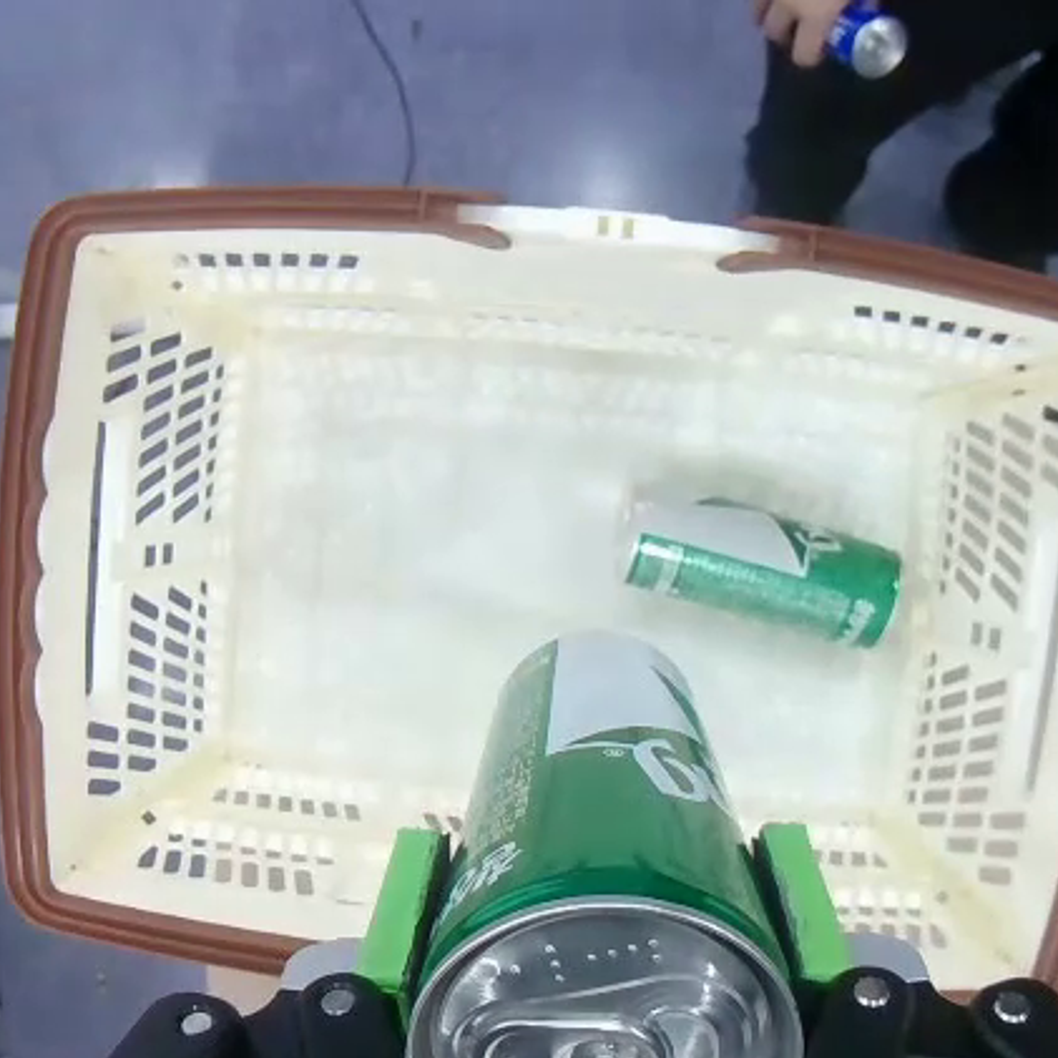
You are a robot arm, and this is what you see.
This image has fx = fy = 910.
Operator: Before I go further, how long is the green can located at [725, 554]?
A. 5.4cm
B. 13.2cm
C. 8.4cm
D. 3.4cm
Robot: B
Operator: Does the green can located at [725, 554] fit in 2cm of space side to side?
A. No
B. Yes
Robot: A
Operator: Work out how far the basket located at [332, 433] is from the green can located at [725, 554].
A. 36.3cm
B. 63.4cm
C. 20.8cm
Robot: C
